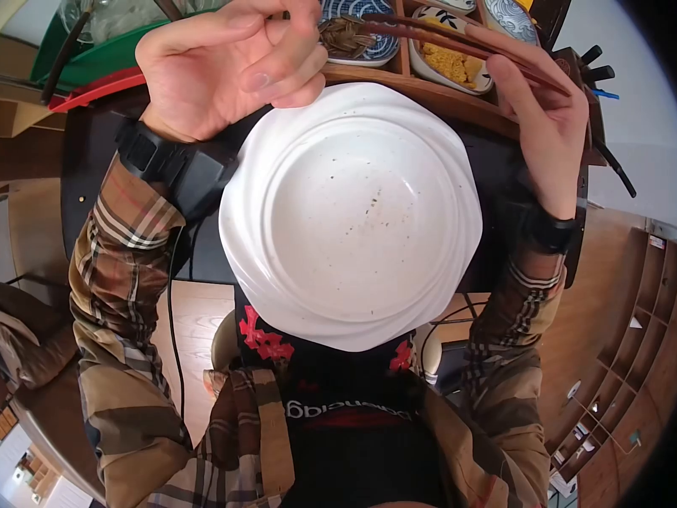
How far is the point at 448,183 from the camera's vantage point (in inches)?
7.87

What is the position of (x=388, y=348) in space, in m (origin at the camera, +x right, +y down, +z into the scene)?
(0.086, 0.154, 0.404)

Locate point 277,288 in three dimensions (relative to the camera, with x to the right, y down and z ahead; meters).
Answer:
(-0.048, 0.028, 0.201)

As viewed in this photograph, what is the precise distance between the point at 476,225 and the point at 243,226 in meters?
0.197

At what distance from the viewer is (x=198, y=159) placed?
144 mm

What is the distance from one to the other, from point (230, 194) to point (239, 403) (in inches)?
8.85

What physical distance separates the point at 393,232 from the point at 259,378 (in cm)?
24.1

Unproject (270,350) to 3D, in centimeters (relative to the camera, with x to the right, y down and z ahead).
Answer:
(-10.1, 14.9, 37.0)

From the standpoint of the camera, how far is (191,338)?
3.366ft

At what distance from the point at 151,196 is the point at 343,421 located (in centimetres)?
29.4

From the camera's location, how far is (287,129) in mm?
167

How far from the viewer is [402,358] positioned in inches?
16.55

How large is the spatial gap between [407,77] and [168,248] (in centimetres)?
25.3

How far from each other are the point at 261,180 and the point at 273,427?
222 millimetres

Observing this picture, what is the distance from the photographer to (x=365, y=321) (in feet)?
0.717

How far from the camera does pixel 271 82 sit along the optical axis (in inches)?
4.33

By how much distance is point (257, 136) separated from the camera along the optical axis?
164 mm

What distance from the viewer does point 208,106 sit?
13.3cm
